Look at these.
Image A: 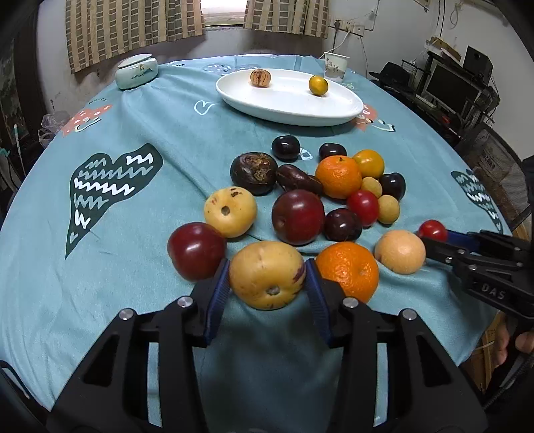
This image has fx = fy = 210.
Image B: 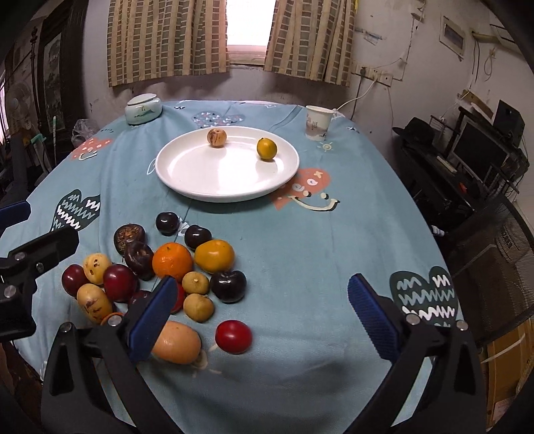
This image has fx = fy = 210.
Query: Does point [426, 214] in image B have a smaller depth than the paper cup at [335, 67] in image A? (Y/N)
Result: N.
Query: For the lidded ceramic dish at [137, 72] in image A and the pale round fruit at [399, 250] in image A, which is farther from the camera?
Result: lidded ceramic dish
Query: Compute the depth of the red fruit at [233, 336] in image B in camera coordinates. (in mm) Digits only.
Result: 149
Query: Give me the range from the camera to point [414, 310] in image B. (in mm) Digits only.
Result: 183
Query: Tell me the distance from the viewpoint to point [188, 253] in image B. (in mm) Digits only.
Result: 202
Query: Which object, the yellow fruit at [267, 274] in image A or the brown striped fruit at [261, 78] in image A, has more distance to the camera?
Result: brown striped fruit
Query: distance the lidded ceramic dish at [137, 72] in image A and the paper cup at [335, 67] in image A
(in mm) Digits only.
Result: 536
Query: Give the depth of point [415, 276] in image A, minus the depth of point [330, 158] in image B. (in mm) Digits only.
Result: -292
